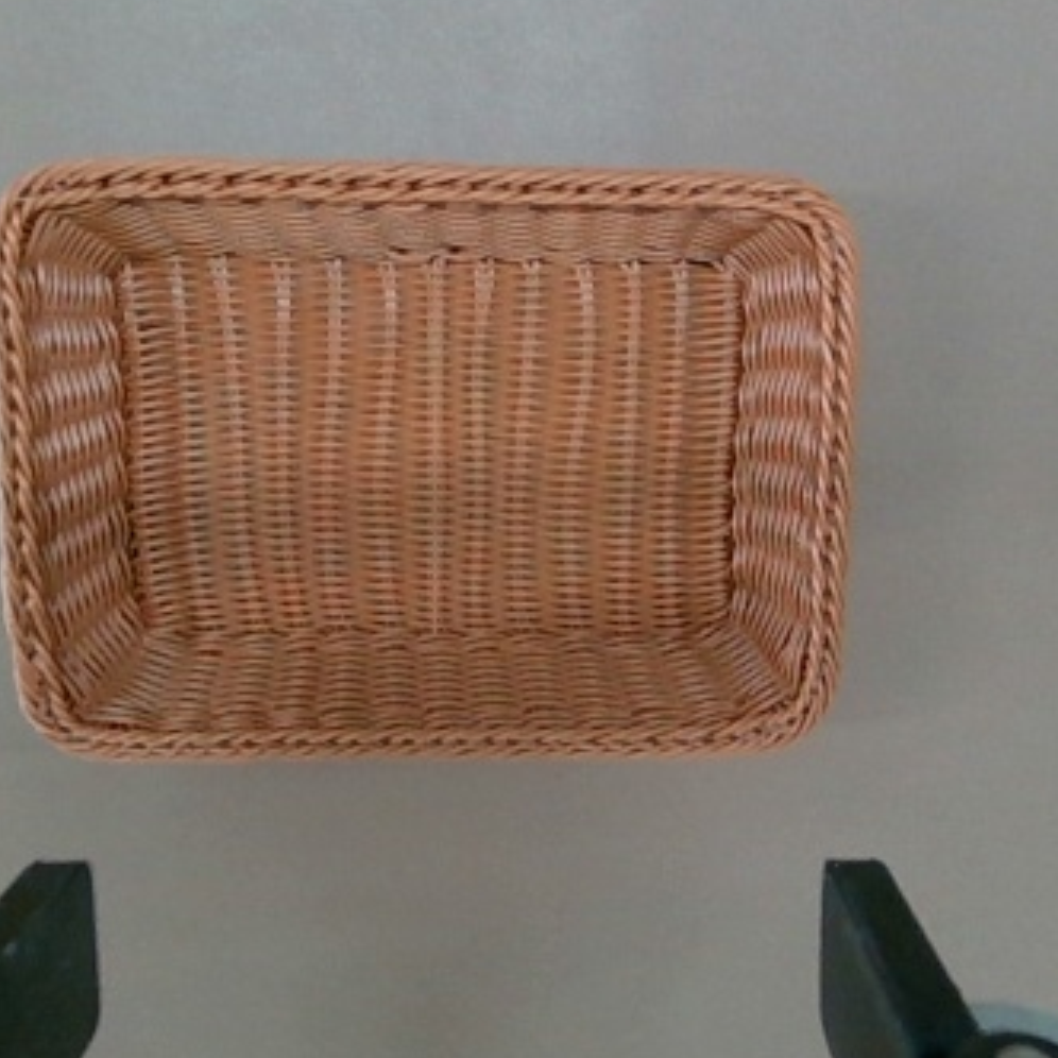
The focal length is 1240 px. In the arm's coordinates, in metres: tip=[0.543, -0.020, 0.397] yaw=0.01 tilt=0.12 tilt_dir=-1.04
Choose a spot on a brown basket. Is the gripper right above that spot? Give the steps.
Brown basket: pixel (390, 457)
Spot straight below the gripper: (463, 395)
Error right in the picture: about -0.033 m
Error up in the picture: about -0.028 m
Picture right, in the arm's axes = (cos(yaw), sin(yaw)) = (cos(0.01), sin(0.01)) = (1.000, 0.010)
Picture up, in the arm's axes = (-sin(yaw), cos(yaw)) = (-0.010, 1.000)
Move = error right * picture right + error up * picture up = -0.033 * (1.000, 0.010) + (-0.028) * (-0.010, 1.000) = (-0.033, -0.028) m
Target = tip + move = (0.543, -0.020) + (-0.033, -0.028) = (0.510, -0.048) m
Distance to move = sqrt((-0.033)^2 + (-0.028)^2) = 0.043 m
Lined up (within 0.02 m)? 0.043 >= 0.02, so no
